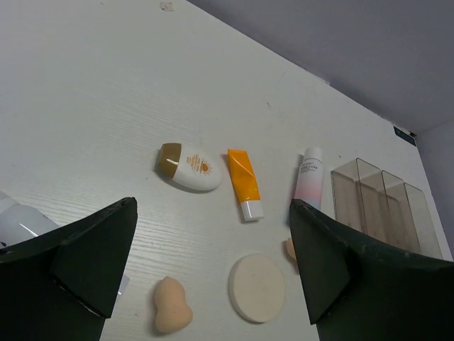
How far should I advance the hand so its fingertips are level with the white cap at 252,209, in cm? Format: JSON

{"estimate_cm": 13.9}

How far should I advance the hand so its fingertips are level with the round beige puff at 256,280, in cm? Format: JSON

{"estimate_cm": 4.6}

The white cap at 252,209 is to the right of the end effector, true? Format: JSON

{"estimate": true}

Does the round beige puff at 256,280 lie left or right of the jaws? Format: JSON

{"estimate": "right"}

